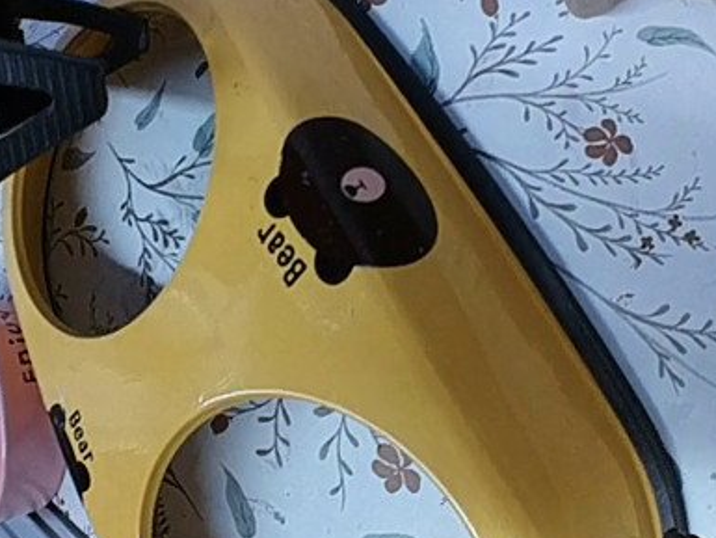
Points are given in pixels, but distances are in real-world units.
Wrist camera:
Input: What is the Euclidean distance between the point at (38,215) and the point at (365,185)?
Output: 21.0 cm.
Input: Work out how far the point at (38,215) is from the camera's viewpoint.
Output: 29.8 cm.
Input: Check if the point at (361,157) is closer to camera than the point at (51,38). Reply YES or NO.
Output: YES.
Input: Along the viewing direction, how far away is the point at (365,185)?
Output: 17.1 cm.
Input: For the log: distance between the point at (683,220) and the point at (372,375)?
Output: 9.7 cm.
